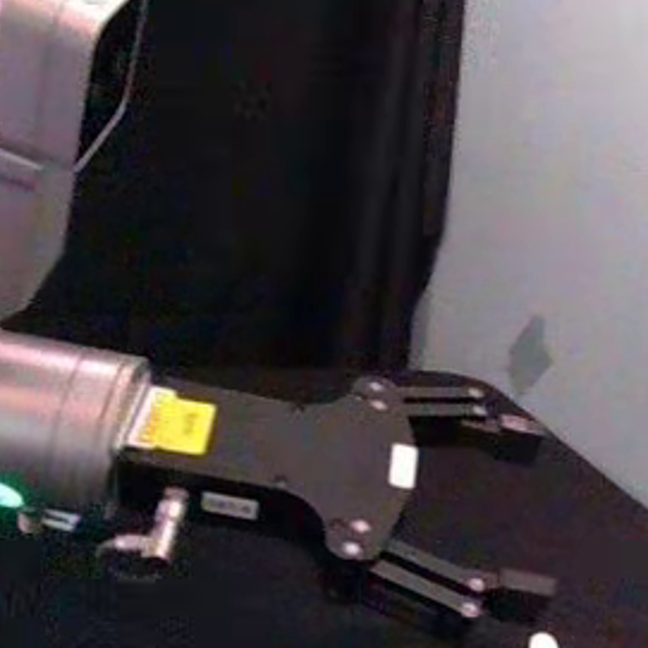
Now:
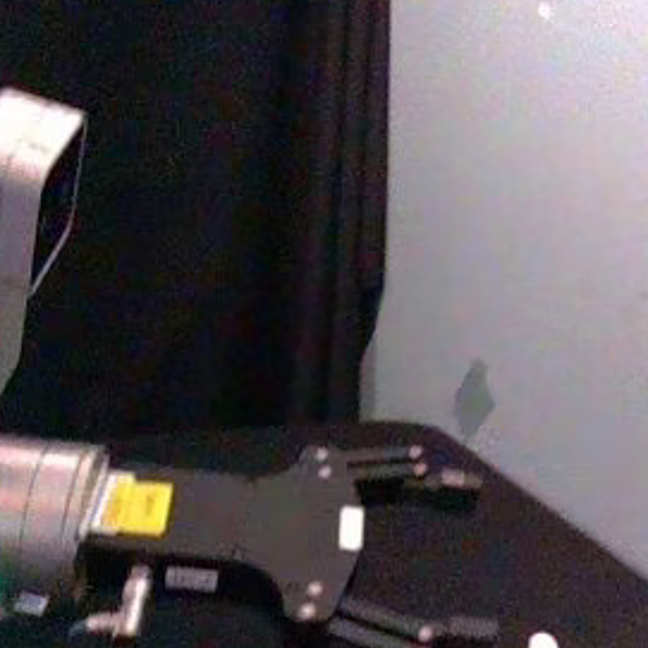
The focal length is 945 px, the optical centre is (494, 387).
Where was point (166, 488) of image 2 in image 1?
[208, 408]
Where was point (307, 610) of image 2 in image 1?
[351, 549]
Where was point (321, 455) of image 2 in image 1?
[375, 387]
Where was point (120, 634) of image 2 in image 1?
[150, 558]
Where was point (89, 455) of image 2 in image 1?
[129, 366]
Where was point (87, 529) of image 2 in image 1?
[122, 443]
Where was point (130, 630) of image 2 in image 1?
[161, 554]
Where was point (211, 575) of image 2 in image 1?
[251, 503]
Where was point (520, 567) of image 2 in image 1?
[569, 528]
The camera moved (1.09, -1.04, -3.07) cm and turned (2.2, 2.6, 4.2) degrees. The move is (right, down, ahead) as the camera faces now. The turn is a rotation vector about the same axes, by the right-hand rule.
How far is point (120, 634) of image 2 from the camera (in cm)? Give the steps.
Match in image 1: (150, 558)
Lens distortion: small
Corrected for the turn = (150, 558) rotated by (-2.2, -2.6, -4.2) degrees = (113, 626)
Shift in y = 626 - 634 = -8 px, too small to triangulate
Depth ≈ 31.0 cm
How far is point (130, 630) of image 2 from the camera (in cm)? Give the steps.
Match in image 1: (161, 554)
Lens distortion: small
Corrected for the turn = (161, 554) rotated by (-2.2, -2.6, -4.2) degrees = (124, 621)
Shift in y = 621 - 630 = -9 px, too small to triangulate
Depth ≈ 31.1 cm
